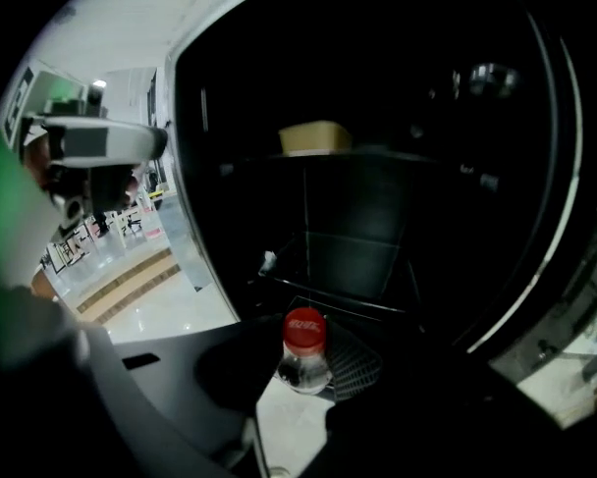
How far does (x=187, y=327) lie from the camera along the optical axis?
0.865 m

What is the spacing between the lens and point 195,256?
1090mm

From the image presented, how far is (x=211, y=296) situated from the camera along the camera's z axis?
1.108 metres

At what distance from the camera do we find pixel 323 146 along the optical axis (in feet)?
0.659

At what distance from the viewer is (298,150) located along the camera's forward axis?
8.71 inches

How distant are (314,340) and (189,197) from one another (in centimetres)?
20.1

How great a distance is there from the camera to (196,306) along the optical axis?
1.025 m

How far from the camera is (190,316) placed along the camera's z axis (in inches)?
37.18

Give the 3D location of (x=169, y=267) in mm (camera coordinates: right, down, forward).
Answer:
(-1428, 305, 1330)

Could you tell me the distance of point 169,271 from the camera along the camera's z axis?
1322 millimetres

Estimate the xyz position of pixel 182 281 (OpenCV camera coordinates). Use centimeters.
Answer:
(-120.5, 42.8, 128.0)

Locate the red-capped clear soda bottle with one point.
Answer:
(305,345)
